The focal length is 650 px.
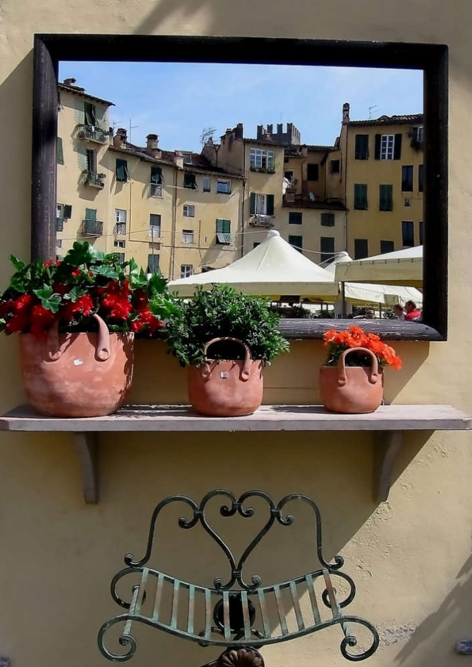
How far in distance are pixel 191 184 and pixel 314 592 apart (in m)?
1.61

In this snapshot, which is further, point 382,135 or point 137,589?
point 382,135

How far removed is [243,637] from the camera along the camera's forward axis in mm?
2165

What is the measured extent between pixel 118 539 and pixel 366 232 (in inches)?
61.0

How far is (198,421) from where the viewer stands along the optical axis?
2.11 meters

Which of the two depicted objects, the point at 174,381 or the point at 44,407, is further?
the point at 174,381

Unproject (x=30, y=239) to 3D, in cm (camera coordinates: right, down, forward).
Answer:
(-77, -35, 243)

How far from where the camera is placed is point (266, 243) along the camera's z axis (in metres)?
2.59

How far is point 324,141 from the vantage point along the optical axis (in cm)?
260

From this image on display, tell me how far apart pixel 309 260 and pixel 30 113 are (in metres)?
1.21

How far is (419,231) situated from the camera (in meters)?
2.56

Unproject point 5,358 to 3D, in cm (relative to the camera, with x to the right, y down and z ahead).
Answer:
(-88, 9, 250)

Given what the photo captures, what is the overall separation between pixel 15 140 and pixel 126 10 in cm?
66

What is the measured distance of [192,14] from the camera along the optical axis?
2509 millimetres

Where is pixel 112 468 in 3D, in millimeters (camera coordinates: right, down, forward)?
(-476, 522, 2516)

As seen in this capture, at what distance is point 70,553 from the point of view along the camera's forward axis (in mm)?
2514

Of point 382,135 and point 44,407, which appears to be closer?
point 44,407

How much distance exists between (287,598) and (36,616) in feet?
3.16

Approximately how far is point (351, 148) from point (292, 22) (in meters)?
0.53

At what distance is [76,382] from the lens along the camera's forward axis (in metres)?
2.11

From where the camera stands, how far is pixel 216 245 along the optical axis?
257cm
